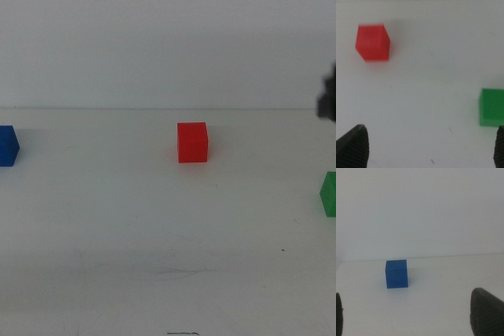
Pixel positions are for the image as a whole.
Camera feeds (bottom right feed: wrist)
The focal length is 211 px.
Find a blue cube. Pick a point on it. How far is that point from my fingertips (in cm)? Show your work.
Where the fingertips would meet: at (408, 307), depth ≈ 11.9 cm
Blue cube: at (397, 274), depth ≈ 49.4 cm
Forward = object depth − fingertip depth = 49.4 − 11.9 = 37.5 cm
Right of the fingertips ≈ -1.3 cm
Down from the fingertips ≈ 2.1 cm
Straight-line distance = √(forward² + right² + down²) = √(37.5² + (-1.3)² + 2.1²) = 37.6 cm
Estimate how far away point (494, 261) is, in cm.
60.4
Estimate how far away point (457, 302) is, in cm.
44.1
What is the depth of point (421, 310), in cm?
42.4
